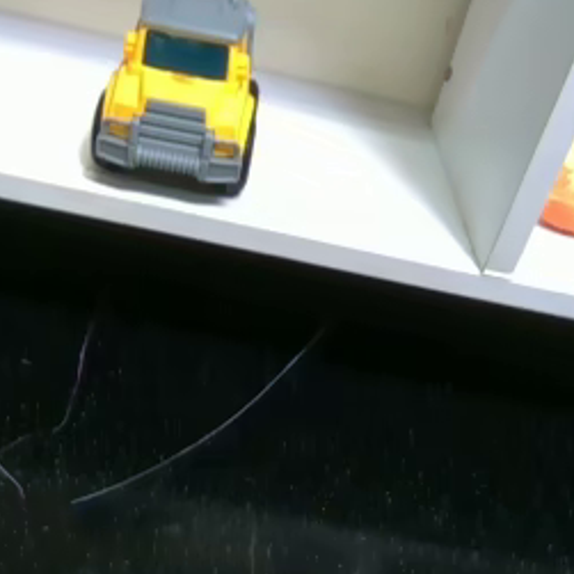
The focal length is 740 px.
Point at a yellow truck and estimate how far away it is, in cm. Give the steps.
Position in the image: (181, 99)
Edges: (122, 63), (256, 92)
Size in the image = sqrt((256 - 122)**2 + (92 - 63)**2) = 137 px
Physical size ~ 5.2 cm
Depth = focal length * physical size / size in the image = 740 * 5.2 / 137 = 28.1 cm
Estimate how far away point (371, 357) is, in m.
0.39
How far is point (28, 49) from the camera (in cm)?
40.1
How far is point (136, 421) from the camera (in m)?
0.32
